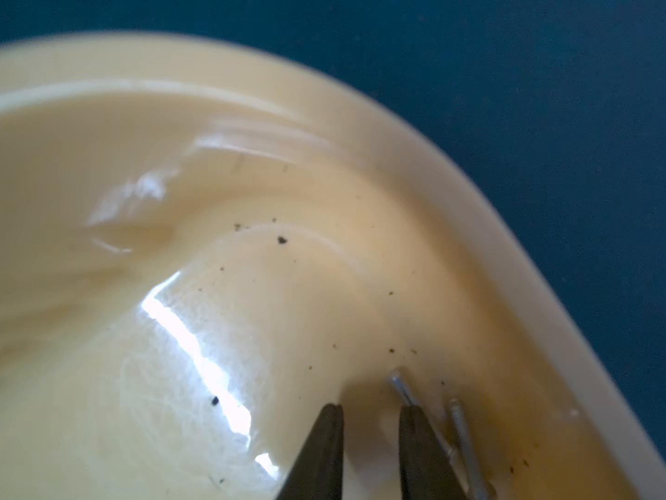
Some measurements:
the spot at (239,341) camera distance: 9.7 cm.
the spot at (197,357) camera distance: 9.7 cm.
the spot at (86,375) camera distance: 9.6 cm.
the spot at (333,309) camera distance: 9.9 cm.
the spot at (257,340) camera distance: 9.7 cm.
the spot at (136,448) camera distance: 9.7 cm.
